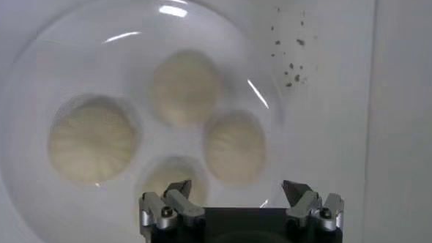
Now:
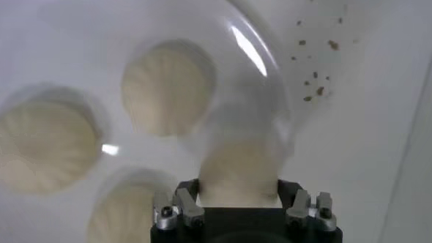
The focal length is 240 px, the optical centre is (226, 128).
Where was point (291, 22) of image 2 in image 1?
[267, 28]
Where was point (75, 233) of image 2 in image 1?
[123, 218]
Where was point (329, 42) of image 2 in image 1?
[297, 40]
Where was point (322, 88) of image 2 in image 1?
[298, 75]
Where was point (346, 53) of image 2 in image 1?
[311, 47]
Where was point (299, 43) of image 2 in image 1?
[276, 43]
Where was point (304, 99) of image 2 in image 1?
[286, 85]
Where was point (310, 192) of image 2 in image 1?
[303, 159]
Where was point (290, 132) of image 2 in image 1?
[280, 112]
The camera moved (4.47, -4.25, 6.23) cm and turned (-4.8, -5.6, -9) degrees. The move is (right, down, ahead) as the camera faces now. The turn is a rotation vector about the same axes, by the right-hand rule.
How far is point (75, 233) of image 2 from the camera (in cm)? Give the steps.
Same point in image 1: (123, 218)
Lens distortion: small
Without the rotation = (123, 218) rotated by (4.8, 5.6, 9) degrees = (141, 179)
Disparity in x = 141 - 75 = 66 px
Pixels from centre = 141 - 226 = -85 px
Depth = (focal length * move right - pixels from centre * move ahead) / disparity = (240 * 4.47 - (-85) * 6.23) / 66 = (1072.8 - (-529.55)) / 66 = 1602.35 / 66 = 24.3 cm
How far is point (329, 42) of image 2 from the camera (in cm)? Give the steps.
Same point in image 1: (297, 40)
Lens distortion: small
Without the rotation = (297, 40) rotated by (4.8, 5.6, 9) degrees = (342, 28)
Disparity in y = 28 - 42 = -14 px
Pixels from centre = 28 - 128 = -100 px
Depth = (focal length * move down - pixels from centre * move ahead) / disparity = (240 * (-4.25) - (-100) * 6.23) / (-14) = (-1020 - (-623)) / (-14) = -397 / (-14) = 28.4 cm
